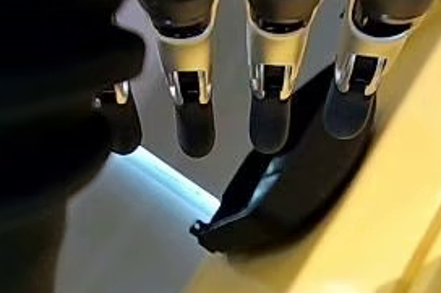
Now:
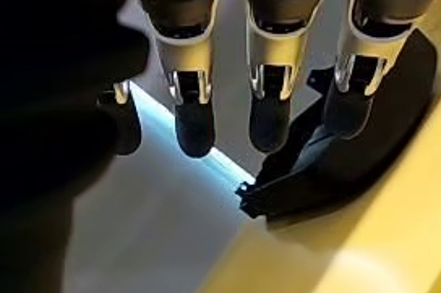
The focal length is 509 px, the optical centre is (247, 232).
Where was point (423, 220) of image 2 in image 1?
[365, 269]
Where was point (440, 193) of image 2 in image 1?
[380, 240]
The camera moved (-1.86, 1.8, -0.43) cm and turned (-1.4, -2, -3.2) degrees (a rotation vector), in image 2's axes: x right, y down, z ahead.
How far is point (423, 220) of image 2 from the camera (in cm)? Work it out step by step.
In image 1: (365, 269)
Lens distortion: small
With the camera's turn undone = (365, 269) rotated by (1.4, 2, 3.2) degrees = (382, 264)
Disparity in y = 264 − 220 = 44 px
Pixels from centre = 264 − 232 = 32 px
Depth = (focal length × move down − pixels from centre × move ahead) ÷ disparity = (509 × 1.8 − 32 × (-0.43)) ÷ 44 = (916.2 − (-13.76)) ÷ 44 = 929.96 ÷ 44 = 21.1 cm
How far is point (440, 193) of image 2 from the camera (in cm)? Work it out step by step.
In image 1: (380, 240)
Lens distortion: small
With the camera's turn undone = (380, 240) rotated by (1.4, 2, 3.2) degrees = (399, 236)
Disparity in y = 236 − 193 = 43 px
Pixels from centre = 236 − 232 = 4 px
Depth = (focal length × move down − pixels from centre × move ahead) ÷ disparity = (509 × 1.8 − 4 × (-0.43)) ÷ 43 = (916.2 − (-1.72)) ÷ 43 = 917.92 ÷ 43 = 21.3 cm
